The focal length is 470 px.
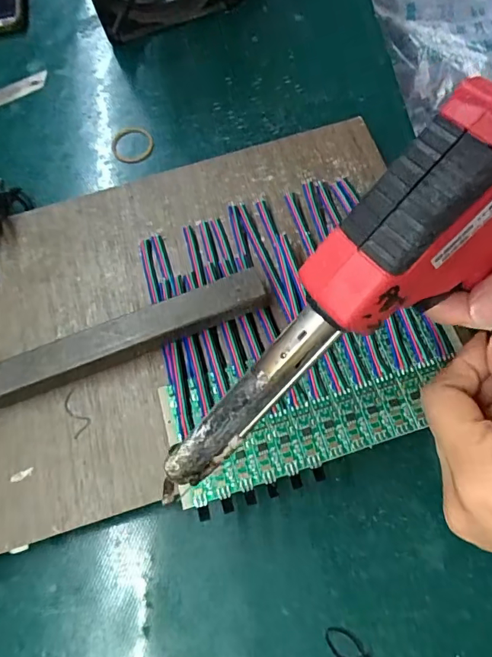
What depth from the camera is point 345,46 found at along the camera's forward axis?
0.386 meters

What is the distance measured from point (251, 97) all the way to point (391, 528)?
327 millimetres

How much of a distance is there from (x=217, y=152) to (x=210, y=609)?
0.306 meters

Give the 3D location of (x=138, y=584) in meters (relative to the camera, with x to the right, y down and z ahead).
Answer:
(-0.057, 0.138, 0.260)

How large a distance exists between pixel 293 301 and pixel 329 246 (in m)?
0.125

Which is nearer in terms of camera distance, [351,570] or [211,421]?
[211,421]

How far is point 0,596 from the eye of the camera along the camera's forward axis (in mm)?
267

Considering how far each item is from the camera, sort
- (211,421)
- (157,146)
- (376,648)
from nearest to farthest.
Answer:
(211,421) → (376,648) → (157,146)

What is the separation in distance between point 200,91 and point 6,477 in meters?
0.310

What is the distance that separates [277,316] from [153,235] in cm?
9.6

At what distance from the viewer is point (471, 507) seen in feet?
0.516

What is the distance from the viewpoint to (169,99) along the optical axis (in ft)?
1.265

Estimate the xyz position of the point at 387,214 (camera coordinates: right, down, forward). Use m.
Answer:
(0.042, -0.034, 0.136)

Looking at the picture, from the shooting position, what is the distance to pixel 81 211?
31.4 centimetres

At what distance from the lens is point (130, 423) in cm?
26.1

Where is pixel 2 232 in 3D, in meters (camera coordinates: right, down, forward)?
(-0.156, -0.062, 0.315)

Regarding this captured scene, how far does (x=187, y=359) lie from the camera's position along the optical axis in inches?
10.51

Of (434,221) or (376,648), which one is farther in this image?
(376,648)

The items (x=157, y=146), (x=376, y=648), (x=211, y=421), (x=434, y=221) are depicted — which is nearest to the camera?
(x=434, y=221)

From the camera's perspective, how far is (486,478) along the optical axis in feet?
0.505

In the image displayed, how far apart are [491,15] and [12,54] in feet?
2.626

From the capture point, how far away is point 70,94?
396mm

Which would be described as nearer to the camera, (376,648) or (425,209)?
(425,209)
